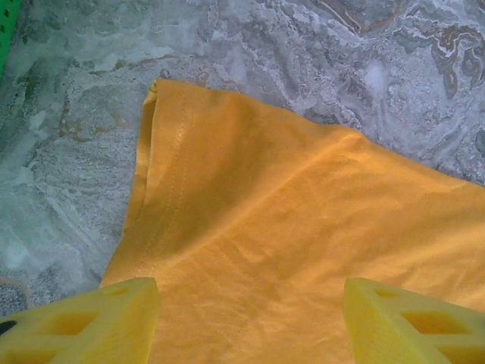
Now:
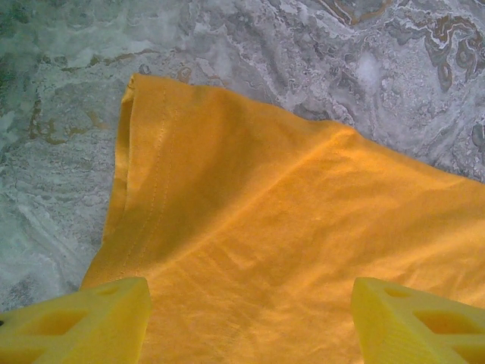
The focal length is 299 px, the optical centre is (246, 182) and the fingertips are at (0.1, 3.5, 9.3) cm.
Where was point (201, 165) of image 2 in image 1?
[216, 164]
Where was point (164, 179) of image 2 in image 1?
[181, 176]
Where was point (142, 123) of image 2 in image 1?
[162, 125]
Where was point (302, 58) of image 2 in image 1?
[313, 64]
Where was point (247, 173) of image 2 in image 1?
[259, 172]
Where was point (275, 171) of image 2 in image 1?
[285, 171]
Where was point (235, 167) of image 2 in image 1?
[247, 167]
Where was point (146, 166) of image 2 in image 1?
[165, 164]
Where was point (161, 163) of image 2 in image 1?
[179, 161]
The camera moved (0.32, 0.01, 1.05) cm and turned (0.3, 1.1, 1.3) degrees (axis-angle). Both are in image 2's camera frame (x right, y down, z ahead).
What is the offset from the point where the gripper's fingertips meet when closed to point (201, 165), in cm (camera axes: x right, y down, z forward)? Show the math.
Same point in image 1: (216, 164)
Lens distortion: small
Corrected for the turn = (216, 164) rotated by (-0.3, -1.1, -1.3) degrees = (210, 166)
Disparity in x = 210 - 201 = 9 px, too small to triangulate
Depth by eye: about 15.9 cm
Right of the camera = (x - centre x) * depth / focal length = (201 - 246) * 15.9 / 299 = -2.4 cm
Down from the camera = (y - centre y) * depth / focal length = (165 - 182) * 15.9 / 299 = -0.9 cm
From the fingertips = (right, down, depth) - fingertips = (-2.4, -0.9, 15.9) - (0.1, 3.5, 9.3) = (-2.5, -4.4, 6.6) cm
Between the fingers? no
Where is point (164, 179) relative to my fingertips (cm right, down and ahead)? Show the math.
Same point in image 1: (181, 176)
Lens distortion: small
Corrected for the turn = (181, 176) rotated by (-0.3, -1.1, -1.3) degrees = (175, 179)
Disparity in x = 175 - 164 = 11 px
Pixels from centre = 175 - 246 = -71 px
Depth = (focal length * move right - pixels from centre * move ahead) / disparity = (299 * 0.32 - (-71) * 1.05) / 11 = (95.68 - (-74.55)) / 11 = 170.23 / 11 = 15.5 cm
Right of the camera = (x - centre x) * depth / focal length = (164 - 246) * 15.5 / 299 = -4.3 cm
Down from the camera = (y - centre y) * depth / focal length = (179 - 182) * 15.5 / 299 = -0.2 cm
From the fingertips = (right, down, depth) - fingertips = (-4.3, -0.2, 15.5) - (0.1, 3.5, 9.3) = (-4.4, -3.7, 6.2) cm
Between the fingers? no
